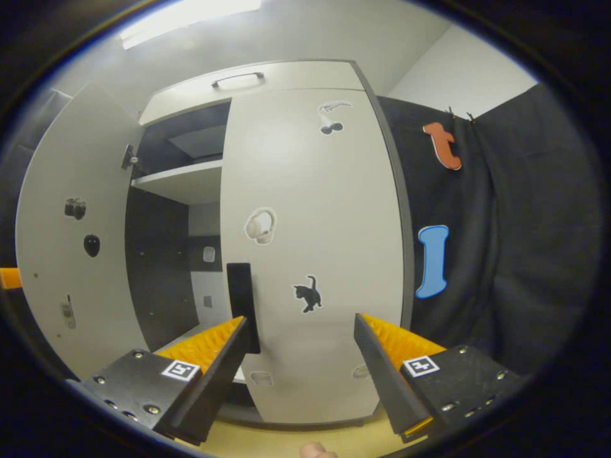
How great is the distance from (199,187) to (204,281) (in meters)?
0.33

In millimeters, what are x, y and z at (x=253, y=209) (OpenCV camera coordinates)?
(-71, -30, 270)

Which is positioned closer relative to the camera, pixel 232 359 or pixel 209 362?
pixel 209 362

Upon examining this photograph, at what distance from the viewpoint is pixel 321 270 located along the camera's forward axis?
264 millimetres

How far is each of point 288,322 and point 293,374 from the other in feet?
0.40

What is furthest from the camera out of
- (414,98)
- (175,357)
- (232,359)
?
(414,98)

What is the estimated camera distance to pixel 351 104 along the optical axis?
28.8 cm

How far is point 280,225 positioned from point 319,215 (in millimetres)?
53

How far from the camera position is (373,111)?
28.7 centimetres

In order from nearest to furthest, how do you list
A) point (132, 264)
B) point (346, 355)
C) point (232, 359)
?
point (232, 359)
point (346, 355)
point (132, 264)

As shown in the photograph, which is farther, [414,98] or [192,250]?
[414,98]

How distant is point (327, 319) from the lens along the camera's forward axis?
0.26 metres

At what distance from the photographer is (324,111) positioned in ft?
0.94

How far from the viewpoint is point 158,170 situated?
0.39 meters

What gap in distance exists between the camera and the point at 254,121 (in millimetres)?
285

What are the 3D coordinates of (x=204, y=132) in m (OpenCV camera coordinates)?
(-0.249, -0.276, 0.412)

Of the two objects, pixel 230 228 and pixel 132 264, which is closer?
pixel 230 228

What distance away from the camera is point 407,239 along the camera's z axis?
264 mm

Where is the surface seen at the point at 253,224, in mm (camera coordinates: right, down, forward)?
(-70, -7, 268)

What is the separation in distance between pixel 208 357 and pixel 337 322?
21.4 cm

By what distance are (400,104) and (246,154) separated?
32.55 inches

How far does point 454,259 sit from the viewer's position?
0.65 metres

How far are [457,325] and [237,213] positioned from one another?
102.7 cm
